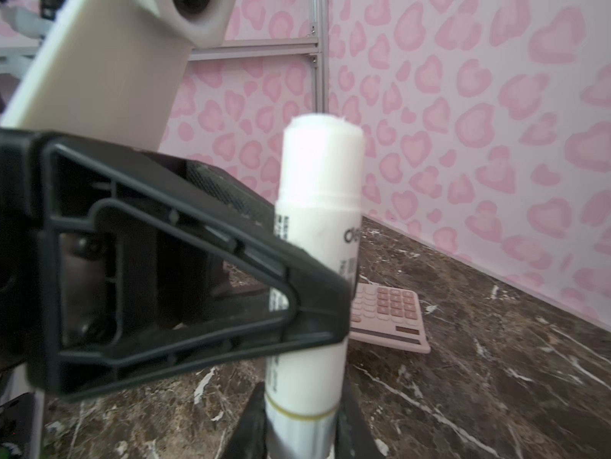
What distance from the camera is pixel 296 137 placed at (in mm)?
65

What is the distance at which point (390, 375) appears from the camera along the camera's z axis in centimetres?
36.2

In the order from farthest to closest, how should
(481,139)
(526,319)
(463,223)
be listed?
(463,223) → (481,139) → (526,319)

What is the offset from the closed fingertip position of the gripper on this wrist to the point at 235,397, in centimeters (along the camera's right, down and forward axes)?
(-9.1, 16.3, 25.1)

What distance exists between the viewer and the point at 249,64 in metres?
0.604

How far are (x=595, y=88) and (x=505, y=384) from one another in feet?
1.305

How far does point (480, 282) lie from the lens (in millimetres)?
499

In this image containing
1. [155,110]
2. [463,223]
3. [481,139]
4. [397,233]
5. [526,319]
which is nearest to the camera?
[155,110]

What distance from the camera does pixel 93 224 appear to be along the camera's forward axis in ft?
0.197

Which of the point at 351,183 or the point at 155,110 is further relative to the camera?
the point at 155,110

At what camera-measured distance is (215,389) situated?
35.5 centimetres

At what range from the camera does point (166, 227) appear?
0.062m

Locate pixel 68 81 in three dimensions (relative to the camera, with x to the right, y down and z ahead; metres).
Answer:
(-0.072, -0.042, 0.076)

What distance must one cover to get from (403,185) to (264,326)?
2.103 ft

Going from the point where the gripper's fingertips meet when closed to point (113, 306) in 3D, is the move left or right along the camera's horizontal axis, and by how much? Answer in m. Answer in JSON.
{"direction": "left", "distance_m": 0.052}

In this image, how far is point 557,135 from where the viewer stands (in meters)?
0.408

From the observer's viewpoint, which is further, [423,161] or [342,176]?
[423,161]

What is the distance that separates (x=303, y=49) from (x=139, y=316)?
0.722 metres

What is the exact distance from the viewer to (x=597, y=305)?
0.434m

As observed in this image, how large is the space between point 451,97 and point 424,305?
372mm

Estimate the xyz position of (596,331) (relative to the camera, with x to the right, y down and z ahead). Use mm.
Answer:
(446, 146, 406)

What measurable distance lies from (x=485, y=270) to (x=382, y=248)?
0.683ft

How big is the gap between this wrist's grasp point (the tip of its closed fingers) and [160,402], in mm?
360

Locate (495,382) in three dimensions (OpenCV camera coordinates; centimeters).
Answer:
(25.4, 19.1, 35.0)

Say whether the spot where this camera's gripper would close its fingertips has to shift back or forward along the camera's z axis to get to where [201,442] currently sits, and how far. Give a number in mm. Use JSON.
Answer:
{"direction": "forward", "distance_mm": 212}

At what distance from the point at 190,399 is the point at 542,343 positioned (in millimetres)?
518
